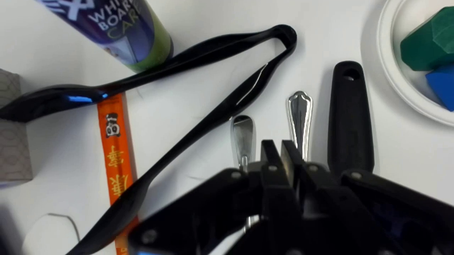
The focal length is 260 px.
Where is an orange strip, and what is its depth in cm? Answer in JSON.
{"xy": [116, 145], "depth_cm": 24.5}
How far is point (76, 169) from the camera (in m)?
0.251
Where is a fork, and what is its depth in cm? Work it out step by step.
Position in the image: (300, 113)
Edges: (288, 126), (310, 126)
Span in pixels = 310 − 288 = 22 px
Real span ≈ 2.0 cm
Depth = focal length × real span ÷ span in pixels = 260 × 2.0 ÷ 22 = 23.6 cm
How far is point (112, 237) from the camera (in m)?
0.203
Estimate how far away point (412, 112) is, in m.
0.237
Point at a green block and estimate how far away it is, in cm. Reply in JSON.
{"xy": [429, 41], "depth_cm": 20.7}
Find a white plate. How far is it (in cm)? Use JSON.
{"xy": [386, 53], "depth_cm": 23.3}
